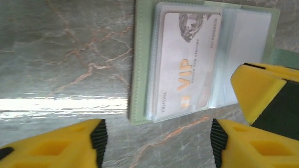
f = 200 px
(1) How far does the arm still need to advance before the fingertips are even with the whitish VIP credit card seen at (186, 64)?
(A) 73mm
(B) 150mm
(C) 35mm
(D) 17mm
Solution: (A)
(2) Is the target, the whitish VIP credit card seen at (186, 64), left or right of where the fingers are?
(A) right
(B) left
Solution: (A)
